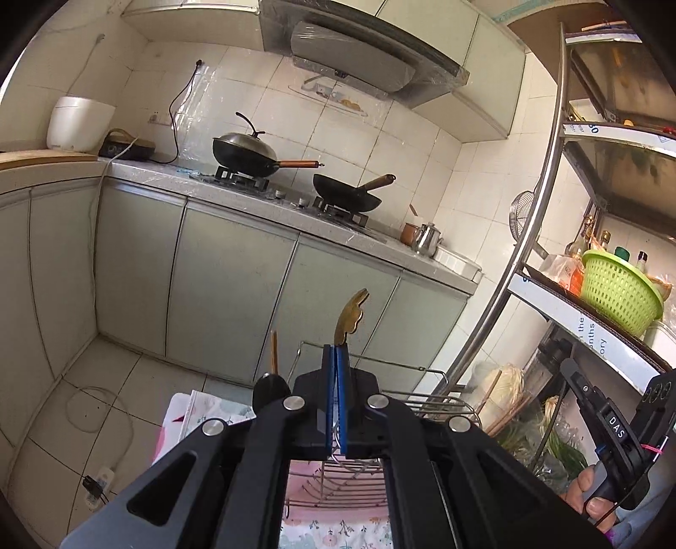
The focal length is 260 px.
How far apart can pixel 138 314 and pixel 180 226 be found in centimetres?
41.2

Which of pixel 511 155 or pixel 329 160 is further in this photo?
pixel 329 160

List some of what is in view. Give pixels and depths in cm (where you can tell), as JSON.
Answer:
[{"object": "grey worktop", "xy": [293, 214], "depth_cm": 77.8}, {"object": "metal shelf rack", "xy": [545, 203], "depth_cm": 40.3}, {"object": "open wok", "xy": [349, 197], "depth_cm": 98.2}, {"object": "brass-coloured utensil handle", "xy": [353, 315], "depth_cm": 12.6}, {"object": "floral cloth", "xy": [334, 530]}, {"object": "lidded wok", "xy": [247, 154], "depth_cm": 85.4}]

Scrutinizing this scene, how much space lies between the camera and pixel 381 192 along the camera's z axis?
136.4 centimetres

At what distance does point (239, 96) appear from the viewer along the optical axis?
1018 mm

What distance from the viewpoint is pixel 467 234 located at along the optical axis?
3.812 feet

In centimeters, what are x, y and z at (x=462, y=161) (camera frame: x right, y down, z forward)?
(75.8, -74.7, 129.9)

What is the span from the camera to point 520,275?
43.6 centimetres

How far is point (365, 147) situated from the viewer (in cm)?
125.4

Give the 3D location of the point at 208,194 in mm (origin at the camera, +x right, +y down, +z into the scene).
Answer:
(-392, -286, 701)

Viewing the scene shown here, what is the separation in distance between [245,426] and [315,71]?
1.520 meters

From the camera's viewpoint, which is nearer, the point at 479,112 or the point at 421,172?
the point at 479,112

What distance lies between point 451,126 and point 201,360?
5.661 ft

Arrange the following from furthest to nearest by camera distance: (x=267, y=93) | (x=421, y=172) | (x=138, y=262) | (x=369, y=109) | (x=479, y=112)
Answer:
(x=421, y=172), (x=369, y=109), (x=267, y=93), (x=479, y=112), (x=138, y=262)

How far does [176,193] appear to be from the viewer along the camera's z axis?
68.1 cm

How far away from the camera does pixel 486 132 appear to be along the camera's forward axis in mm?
1010

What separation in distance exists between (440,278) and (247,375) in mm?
883

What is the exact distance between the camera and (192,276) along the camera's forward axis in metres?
0.799
